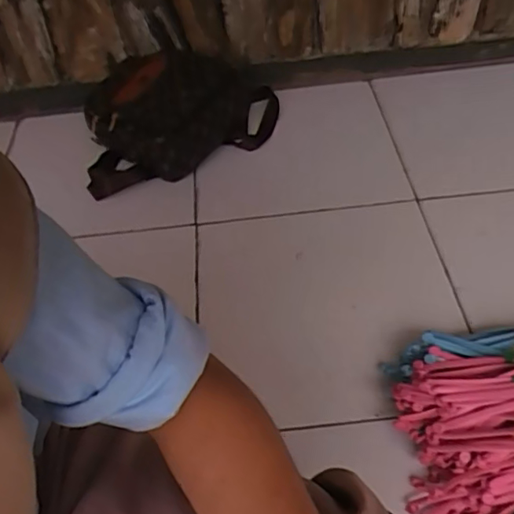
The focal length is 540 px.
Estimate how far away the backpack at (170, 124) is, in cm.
104.5
